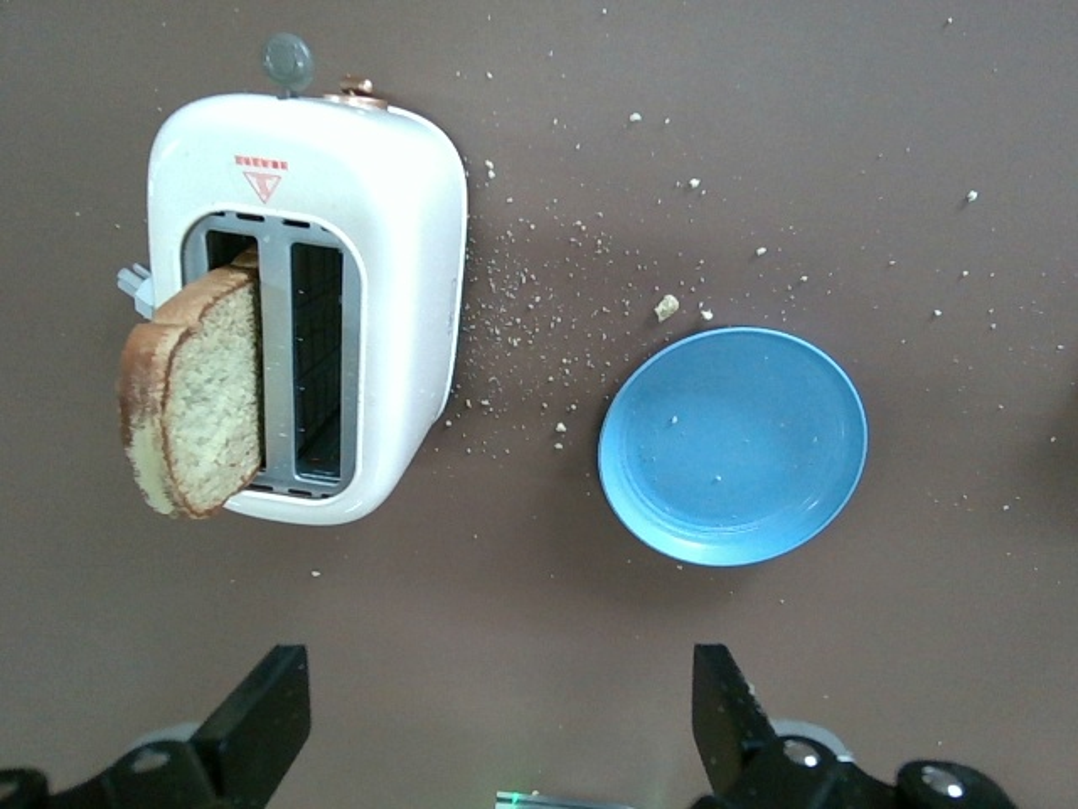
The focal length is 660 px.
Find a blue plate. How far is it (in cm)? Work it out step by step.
Pixel: (735, 437)
Opposite edges: (612, 506), (853, 386)
Span in the image = √((853 - 612)² + (506 - 386)²) = 269 px
Real span ≈ 19.6 cm
Distance = focal length × real span / span in the image = 660 × 19.6 / 269 = 48.1 cm
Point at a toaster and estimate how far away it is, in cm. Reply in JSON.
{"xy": [346, 192], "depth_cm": 29.5}
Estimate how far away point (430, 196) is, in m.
0.341
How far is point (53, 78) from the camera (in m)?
0.429
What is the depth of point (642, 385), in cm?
47.7
